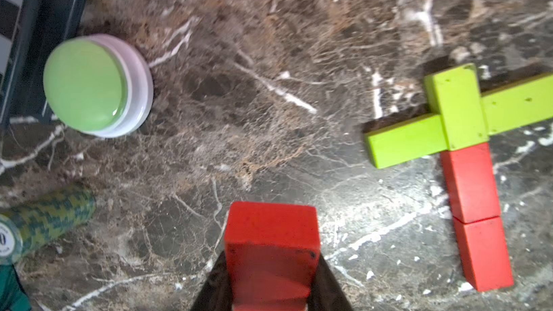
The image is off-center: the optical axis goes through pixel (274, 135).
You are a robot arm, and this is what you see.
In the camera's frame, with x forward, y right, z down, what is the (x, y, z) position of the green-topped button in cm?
(18.6, -15.1, -3.6)
